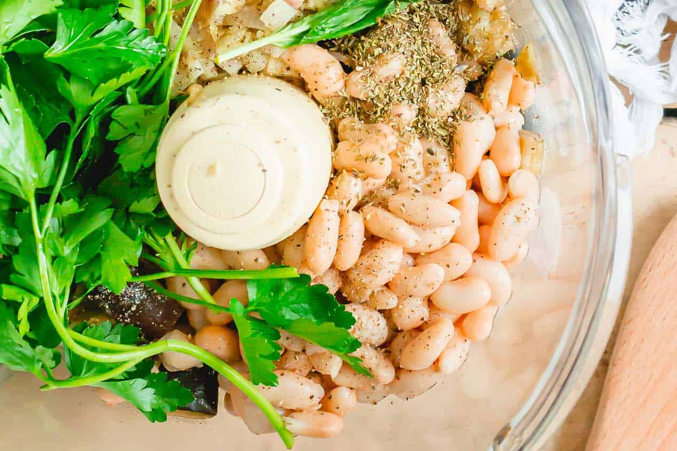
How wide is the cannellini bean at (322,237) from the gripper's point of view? 0.8 cm
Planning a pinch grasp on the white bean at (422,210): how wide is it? 0.8 cm
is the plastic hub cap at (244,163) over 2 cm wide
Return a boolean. true
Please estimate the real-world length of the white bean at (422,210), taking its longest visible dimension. 1.8 cm
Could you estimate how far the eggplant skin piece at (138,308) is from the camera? 30.3 cm
